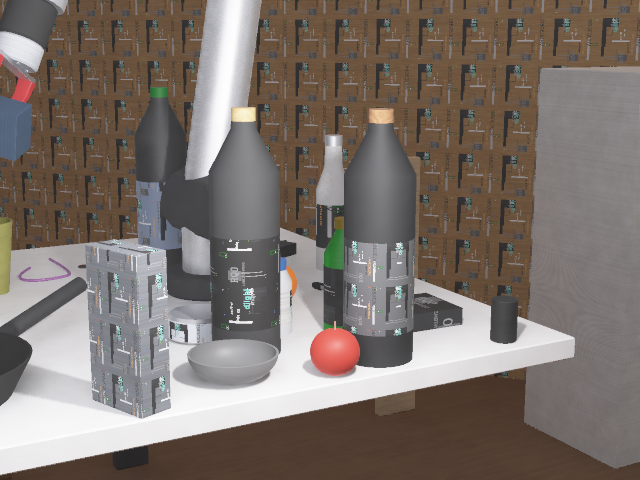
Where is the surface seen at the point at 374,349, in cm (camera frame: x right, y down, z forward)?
(6.6, 13.3, 119.6)

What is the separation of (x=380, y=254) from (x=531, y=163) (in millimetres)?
2534

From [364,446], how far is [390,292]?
6.738ft

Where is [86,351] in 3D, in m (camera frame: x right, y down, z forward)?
(-0.300, 0.143, 1.261)

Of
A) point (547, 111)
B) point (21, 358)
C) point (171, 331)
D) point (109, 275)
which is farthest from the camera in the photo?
point (547, 111)

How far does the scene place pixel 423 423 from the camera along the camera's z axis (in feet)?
10.938

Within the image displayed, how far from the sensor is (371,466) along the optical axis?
9.845ft

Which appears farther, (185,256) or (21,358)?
(185,256)

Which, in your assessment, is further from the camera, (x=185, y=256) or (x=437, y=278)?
(x=437, y=278)

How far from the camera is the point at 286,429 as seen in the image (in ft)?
10.765

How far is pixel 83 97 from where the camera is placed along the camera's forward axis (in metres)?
4.187

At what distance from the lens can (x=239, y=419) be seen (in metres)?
1.093

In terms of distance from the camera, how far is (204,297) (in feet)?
4.904

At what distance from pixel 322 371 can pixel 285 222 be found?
2.825 meters

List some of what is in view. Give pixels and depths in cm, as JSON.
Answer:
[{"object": "can", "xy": [190, 324], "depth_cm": 127.6}]

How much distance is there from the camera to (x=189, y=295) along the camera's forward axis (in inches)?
58.98

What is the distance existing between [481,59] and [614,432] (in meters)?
1.414

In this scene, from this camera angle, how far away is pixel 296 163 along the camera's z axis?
3908 mm
